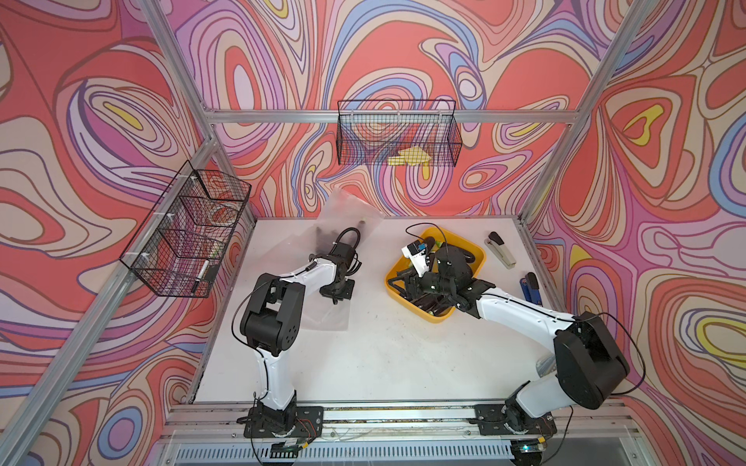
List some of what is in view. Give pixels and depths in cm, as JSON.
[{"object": "grey black stapler", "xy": [493, 242], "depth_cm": 109.7}, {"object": "aluminium base rail", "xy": [185, 425], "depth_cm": 75.8}]
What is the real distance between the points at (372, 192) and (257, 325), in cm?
77.5
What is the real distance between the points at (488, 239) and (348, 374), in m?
0.72
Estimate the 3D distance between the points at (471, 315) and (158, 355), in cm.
79.6
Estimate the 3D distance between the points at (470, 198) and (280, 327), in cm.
95.6
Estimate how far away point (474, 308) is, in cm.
62.4
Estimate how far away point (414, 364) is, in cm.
85.1
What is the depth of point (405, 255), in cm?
75.8
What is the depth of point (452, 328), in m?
0.91
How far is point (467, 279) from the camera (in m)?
0.68
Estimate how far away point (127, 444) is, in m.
0.64
